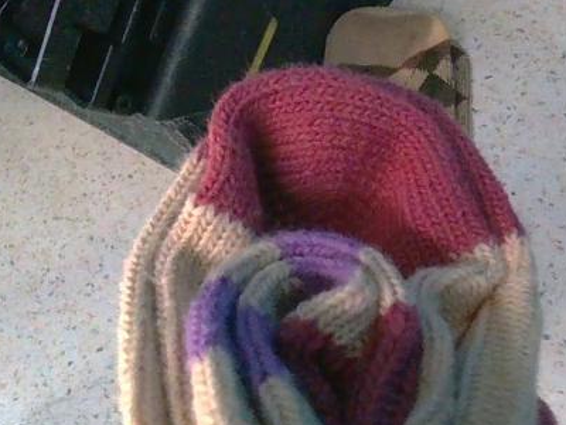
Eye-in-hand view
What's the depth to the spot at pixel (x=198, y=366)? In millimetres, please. 62 millimetres
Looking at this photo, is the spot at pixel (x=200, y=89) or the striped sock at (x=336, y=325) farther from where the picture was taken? The spot at pixel (x=200, y=89)
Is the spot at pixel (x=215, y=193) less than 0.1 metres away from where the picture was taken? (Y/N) Y
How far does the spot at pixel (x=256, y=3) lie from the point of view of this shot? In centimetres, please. 19.9 centimetres
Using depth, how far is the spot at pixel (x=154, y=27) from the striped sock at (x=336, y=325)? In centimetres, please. 14.3 centimetres
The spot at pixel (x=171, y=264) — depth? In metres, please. 0.072 metres
